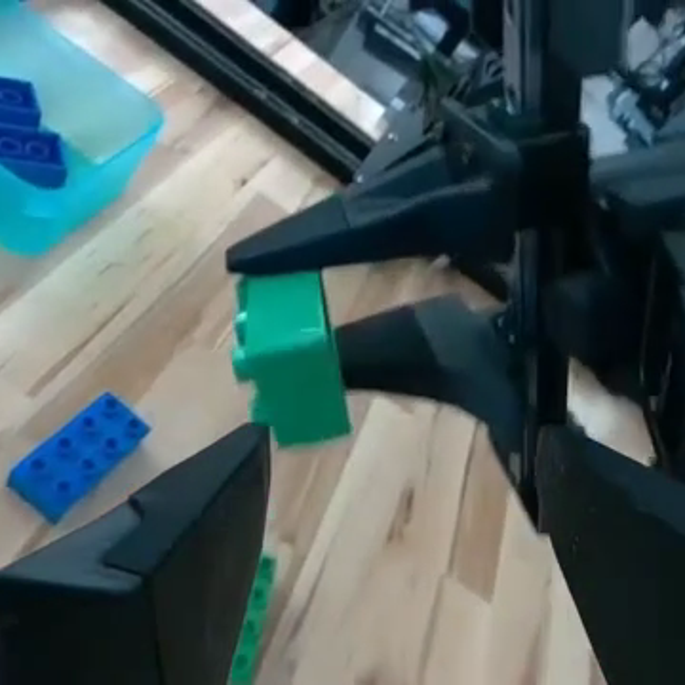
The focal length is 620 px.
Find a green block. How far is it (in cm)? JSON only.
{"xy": [288, 356], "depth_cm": 13.7}
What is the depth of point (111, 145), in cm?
42.1
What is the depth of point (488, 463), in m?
0.478
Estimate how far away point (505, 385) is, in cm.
19.0
